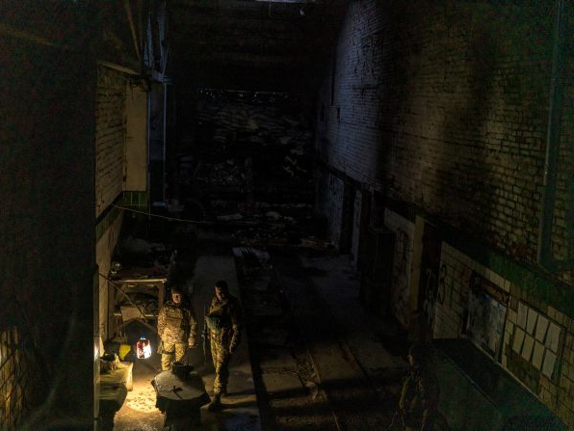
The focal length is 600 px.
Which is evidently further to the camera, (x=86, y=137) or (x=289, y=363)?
(x=289, y=363)

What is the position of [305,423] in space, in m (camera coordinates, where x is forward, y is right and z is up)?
(8.49, 0.27, -2.93)

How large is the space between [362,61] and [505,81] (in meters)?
8.49

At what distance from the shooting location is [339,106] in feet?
62.6

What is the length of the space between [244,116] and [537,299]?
56.0ft

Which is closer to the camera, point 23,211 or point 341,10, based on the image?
point 23,211

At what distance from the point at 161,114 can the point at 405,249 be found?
1277 centimetres

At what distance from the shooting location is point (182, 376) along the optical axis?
8.12 metres

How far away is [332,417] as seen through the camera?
8.68m

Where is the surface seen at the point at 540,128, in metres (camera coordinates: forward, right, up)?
(7.26, 3.08, 1.05)

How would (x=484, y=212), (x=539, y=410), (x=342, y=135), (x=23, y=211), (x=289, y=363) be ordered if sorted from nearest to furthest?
(x=23, y=211) < (x=539, y=410) < (x=484, y=212) < (x=289, y=363) < (x=342, y=135)

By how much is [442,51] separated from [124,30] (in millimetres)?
5505

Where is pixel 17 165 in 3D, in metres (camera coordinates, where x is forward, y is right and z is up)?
(4.89, -2.17, 0.40)

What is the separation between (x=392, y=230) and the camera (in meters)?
13.2

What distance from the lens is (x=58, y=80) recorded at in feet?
19.8

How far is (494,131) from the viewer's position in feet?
27.9

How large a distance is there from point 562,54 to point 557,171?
4.02 ft

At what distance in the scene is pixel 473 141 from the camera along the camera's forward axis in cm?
926

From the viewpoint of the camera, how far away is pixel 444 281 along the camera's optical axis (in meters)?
10.3

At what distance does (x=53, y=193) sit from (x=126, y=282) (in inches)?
162

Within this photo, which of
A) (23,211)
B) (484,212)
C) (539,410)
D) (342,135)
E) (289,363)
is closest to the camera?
(23,211)

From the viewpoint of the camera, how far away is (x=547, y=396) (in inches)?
276

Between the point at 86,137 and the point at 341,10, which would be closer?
the point at 86,137
